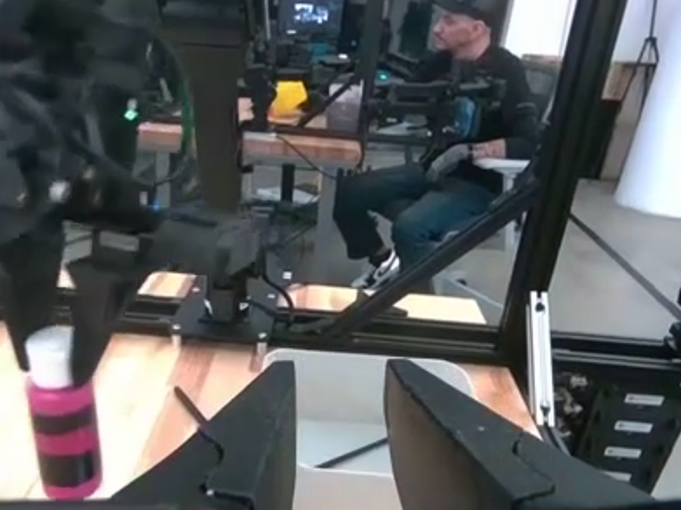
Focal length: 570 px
- From this photo, how wide is the white cap at pixel (51,342) (centimetres)?
- 2.1 centimetres
- The white cap at pixel (51,342) — real length?
[a] 3.0 centimetres [b] 1.8 centimetres [c] 8.0 centimetres [d] 4.9 centimetres
- [a] 3.0 centimetres
- Let me know the depth of the white cap at pixel (51,342).
[a] 28.0 centimetres [b] 14.4 centimetres
- [a] 28.0 centimetres
